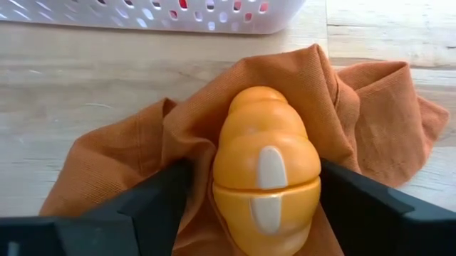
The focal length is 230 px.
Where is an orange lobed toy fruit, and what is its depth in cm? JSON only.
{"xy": [265, 167], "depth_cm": 7.6}
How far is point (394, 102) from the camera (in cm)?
10.6
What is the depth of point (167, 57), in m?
0.119
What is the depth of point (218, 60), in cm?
12.1
